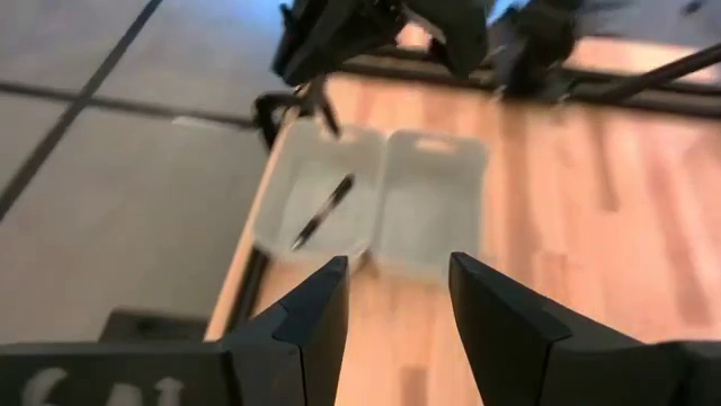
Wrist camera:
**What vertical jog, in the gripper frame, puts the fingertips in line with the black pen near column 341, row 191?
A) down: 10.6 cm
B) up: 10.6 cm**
A

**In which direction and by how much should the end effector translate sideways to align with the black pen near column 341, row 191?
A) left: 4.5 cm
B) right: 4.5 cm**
A

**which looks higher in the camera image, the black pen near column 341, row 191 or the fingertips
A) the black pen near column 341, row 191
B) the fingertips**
A

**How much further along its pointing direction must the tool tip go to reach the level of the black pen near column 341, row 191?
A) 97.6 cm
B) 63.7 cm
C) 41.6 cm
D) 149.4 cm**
C

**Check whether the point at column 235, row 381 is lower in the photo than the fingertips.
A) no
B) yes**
B

